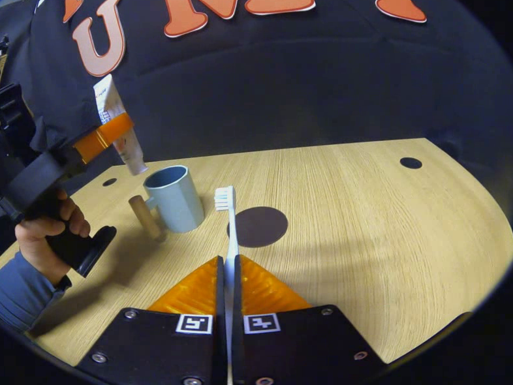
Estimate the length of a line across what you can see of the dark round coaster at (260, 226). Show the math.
Physical size ≈ 7.7 cm
Edge pixels: (236, 230), (287, 222)
Apparent size = √((287 - 236)² + (230 - 222)²) = 52 px
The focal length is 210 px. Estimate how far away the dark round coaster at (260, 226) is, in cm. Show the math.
Distance = focal length · physical size / apparent size = 210 · 7.7 / 52 = 31.1 cm
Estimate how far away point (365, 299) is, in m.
0.140
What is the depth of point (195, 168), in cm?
54.4
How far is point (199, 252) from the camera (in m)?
0.271
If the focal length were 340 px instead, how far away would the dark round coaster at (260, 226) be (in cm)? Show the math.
Distance = focal length · physical size / apparent size = 340 · 7.7 / 52 = 50.3 cm
